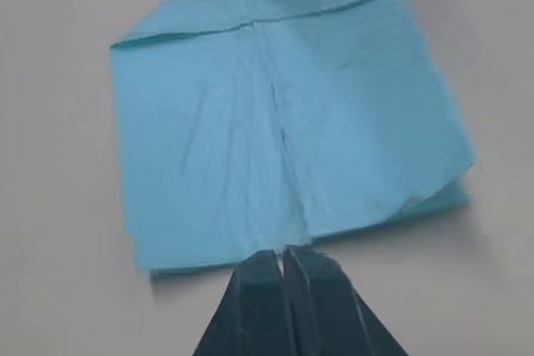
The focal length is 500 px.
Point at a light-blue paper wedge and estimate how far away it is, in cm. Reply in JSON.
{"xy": [288, 115], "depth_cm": 12.5}
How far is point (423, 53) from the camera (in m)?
0.131
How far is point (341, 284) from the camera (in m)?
0.076
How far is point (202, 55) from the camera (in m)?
0.140
